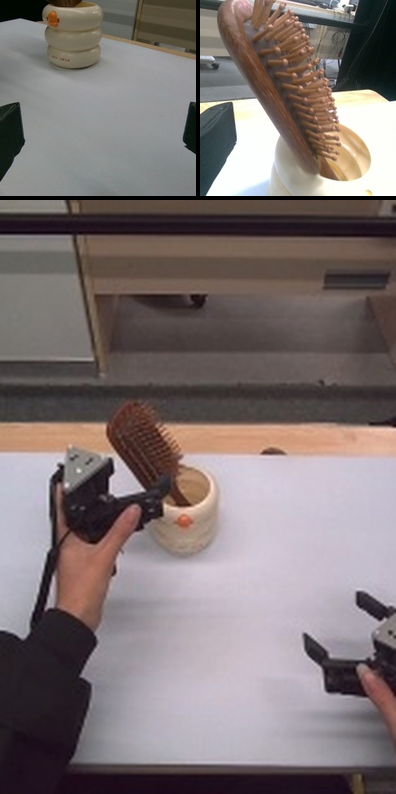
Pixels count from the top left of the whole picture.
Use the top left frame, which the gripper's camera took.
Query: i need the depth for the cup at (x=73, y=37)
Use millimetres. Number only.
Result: 282
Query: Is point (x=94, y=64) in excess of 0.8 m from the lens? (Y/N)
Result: N
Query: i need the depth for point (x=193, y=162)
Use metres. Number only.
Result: 0.17
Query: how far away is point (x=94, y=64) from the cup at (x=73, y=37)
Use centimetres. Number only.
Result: 7
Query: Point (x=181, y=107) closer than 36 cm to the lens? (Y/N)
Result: Y
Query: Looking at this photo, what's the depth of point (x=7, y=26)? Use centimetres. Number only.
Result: 54
